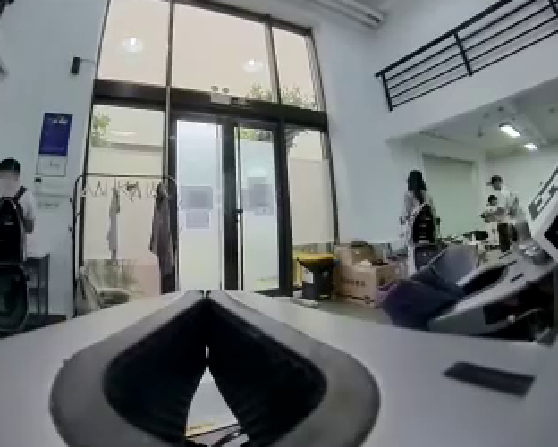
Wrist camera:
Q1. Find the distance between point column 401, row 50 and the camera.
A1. Point column 401, row 50 is at a depth of 415.7 cm.

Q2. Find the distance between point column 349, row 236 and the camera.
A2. Point column 349, row 236 is at a depth of 402.8 cm.

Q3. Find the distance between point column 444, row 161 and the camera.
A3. Point column 444, row 161 is at a depth of 578.6 cm.

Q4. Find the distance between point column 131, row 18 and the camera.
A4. Point column 131, row 18 is at a depth of 247.9 cm.

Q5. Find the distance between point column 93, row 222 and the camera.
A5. Point column 93, row 222 is at a depth of 236.8 cm.

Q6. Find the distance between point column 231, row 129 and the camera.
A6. Point column 231, row 129 is at a depth of 327.2 cm.

